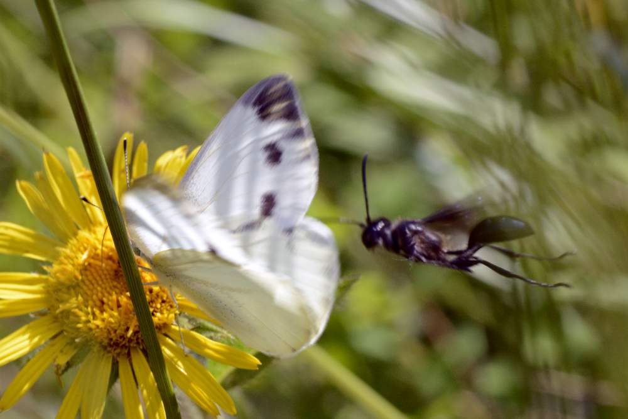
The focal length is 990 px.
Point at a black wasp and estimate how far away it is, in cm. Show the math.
Position in the image: (439, 235)
Endpoints: (358, 223), (568, 254)
Apparent size = sqrt((568 - 358)^2 + (254 - 223)^2) = 212 px
True size ≈ 2.5 cm
Depth = focal length * true size / apparent size = 990 * 2.5 / 212 = 11.7 cm
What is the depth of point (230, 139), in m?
0.12
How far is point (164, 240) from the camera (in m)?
0.11
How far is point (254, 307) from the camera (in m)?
0.12
